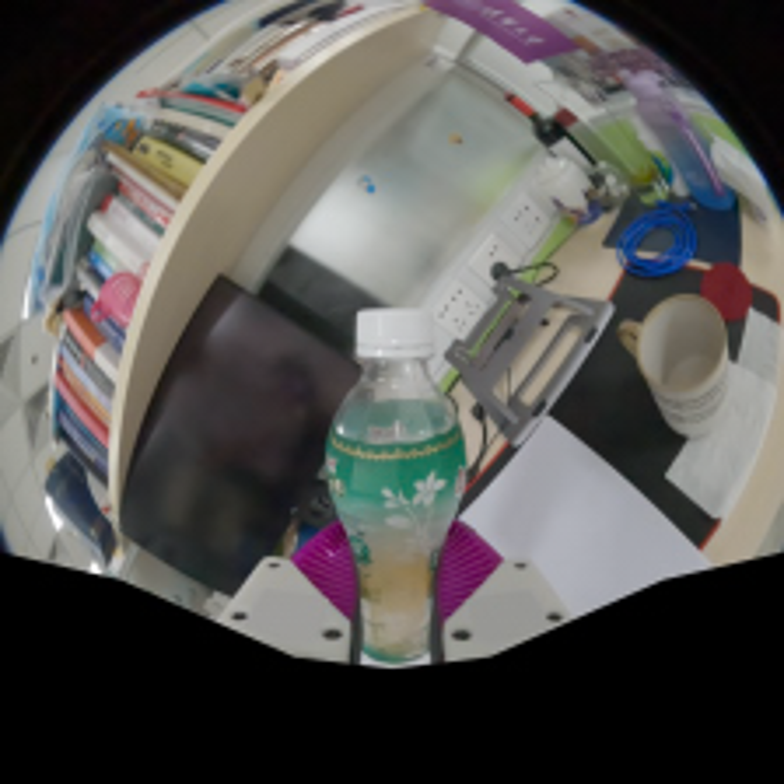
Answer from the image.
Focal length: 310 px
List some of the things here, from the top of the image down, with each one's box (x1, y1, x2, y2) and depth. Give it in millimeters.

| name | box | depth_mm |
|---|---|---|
| black desk mat | [462, 270, 780, 546] | 269 |
| black monitor | [119, 276, 360, 595] | 446 |
| white paper sheet | [462, 416, 710, 616] | 256 |

